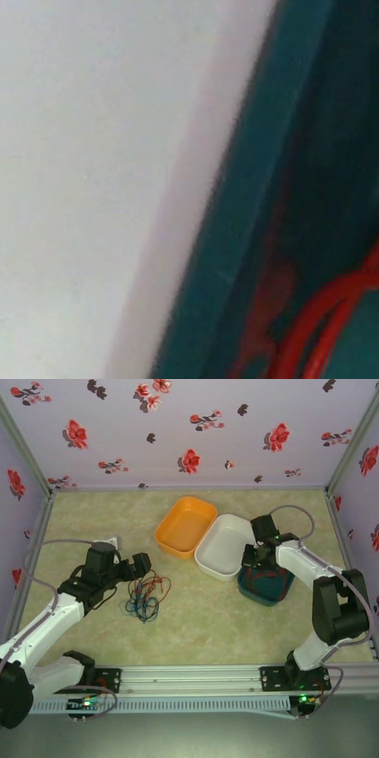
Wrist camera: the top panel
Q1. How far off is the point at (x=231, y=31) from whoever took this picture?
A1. 14.6 cm

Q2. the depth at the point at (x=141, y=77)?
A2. 15.3 cm

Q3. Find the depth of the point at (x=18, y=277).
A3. 16.0 cm

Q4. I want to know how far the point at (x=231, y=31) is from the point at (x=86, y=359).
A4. 7.2 cm

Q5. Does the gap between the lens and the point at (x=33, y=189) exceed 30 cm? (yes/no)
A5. No

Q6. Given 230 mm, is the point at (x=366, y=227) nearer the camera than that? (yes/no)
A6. Yes

